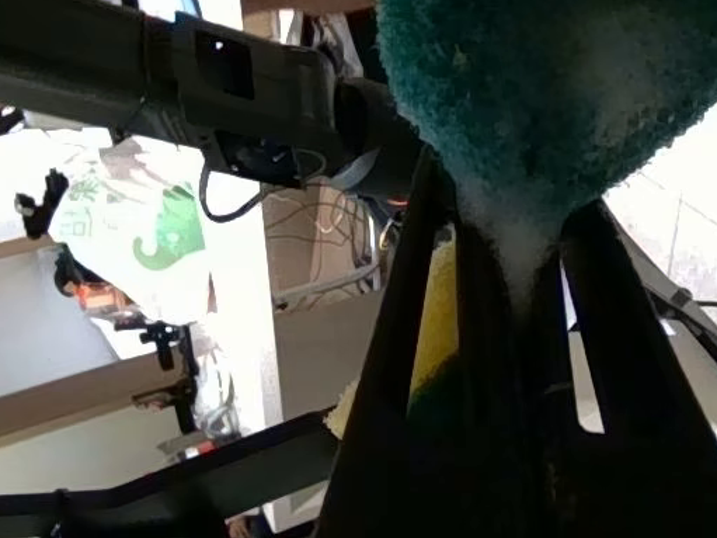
Query: Camera distance of point (289, 384)?
Result: 1.71 metres from the camera.
Query: Please determine how far apart point (14, 329) and point (289, 384) are.
Result: I'd say 4.18 metres.
Query: distance camera point (302, 111)
Result: Around 0.57 metres.
